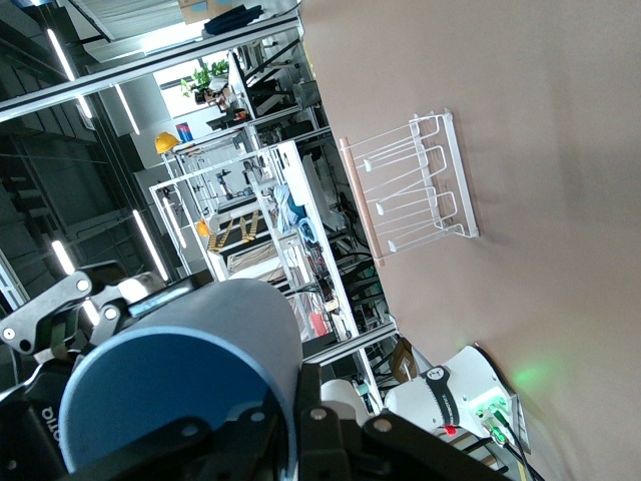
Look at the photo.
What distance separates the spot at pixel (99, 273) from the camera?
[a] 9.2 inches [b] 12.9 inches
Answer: [a] 9.2 inches
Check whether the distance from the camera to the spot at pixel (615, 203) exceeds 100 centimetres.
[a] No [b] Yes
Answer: [a] No
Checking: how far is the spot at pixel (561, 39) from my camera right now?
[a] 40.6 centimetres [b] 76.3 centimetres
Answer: [a] 40.6 centimetres
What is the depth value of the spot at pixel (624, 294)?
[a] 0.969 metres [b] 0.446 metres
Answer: [b] 0.446 metres
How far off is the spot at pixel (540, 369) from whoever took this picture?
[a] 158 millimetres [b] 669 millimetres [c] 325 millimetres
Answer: [b] 669 millimetres
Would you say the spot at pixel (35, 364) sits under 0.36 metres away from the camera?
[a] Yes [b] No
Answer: [a] Yes
